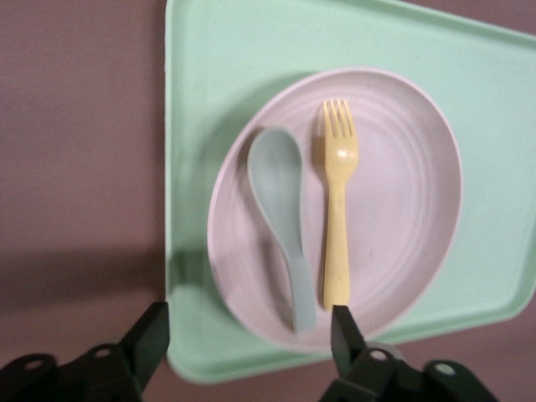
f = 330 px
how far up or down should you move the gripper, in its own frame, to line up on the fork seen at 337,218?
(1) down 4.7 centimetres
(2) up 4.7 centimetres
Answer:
2
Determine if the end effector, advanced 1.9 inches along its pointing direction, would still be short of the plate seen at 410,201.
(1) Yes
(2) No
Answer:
1
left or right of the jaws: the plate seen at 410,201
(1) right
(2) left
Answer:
1
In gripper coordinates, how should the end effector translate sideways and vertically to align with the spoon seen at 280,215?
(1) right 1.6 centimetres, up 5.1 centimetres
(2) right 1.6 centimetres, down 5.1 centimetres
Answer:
1
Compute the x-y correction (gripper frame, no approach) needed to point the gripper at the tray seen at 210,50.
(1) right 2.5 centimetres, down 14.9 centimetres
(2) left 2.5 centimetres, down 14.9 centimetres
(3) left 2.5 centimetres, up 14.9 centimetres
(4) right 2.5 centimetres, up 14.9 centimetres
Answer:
3
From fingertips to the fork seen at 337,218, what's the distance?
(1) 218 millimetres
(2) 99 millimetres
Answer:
2
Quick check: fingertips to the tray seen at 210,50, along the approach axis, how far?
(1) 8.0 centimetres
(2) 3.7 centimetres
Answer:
2
